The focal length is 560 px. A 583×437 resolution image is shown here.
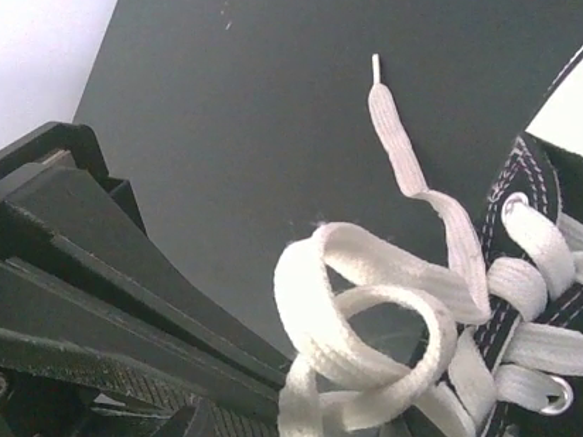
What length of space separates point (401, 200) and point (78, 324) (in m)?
0.147

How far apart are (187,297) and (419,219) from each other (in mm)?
122

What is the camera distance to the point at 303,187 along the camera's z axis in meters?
0.268

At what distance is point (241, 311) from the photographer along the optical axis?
275 millimetres

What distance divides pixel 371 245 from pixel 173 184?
0.286 m

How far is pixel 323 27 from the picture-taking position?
295 millimetres

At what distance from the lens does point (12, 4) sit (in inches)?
23.83

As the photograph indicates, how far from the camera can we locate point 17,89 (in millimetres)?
625

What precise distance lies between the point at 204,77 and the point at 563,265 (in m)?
0.307

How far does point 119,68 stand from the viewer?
1.738 feet

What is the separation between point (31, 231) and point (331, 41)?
207mm

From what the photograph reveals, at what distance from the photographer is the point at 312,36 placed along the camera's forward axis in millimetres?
301

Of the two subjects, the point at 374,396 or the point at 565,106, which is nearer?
the point at 374,396

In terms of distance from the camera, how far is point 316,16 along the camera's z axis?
0.303 metres

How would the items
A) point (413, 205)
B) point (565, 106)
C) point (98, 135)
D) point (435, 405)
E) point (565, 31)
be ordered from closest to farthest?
point (435, 405)
point (565, 106)
point (565, 31)
point (413, 205)
point (98, 135)

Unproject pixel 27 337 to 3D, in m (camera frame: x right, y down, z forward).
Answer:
(-0.048, 0.021, 0.098)

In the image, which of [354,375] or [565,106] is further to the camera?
[565,106]

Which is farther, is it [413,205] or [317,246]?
[413,205]

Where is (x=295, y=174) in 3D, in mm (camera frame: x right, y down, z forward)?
(2, -21, 275)

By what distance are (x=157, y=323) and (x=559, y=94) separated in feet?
0.375

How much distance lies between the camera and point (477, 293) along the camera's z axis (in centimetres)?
12.7

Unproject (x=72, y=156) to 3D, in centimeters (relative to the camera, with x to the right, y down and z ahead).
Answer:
(-6.2, -1.8, 15.7)

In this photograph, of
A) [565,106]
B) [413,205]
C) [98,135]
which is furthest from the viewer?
[98,135]
